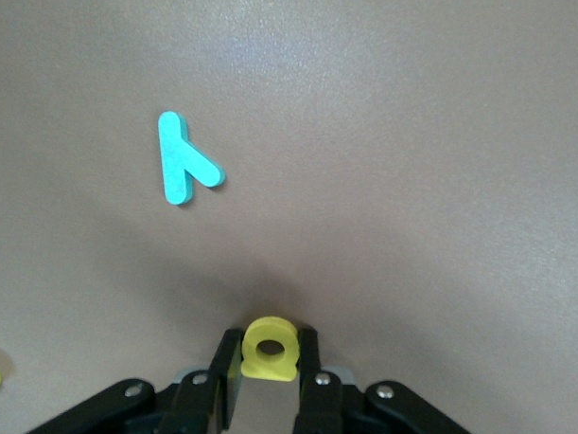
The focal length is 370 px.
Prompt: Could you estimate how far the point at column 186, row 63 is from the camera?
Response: around 5.7 inches

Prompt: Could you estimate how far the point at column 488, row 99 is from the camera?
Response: around 5.5 inches

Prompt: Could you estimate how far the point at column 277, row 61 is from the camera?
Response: around 5.6 inches

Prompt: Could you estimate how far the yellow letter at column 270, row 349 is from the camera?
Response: around 6.1 inches

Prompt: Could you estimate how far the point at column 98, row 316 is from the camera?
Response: around 6.4 inches

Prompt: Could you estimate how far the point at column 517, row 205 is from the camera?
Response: around 5.7 inches

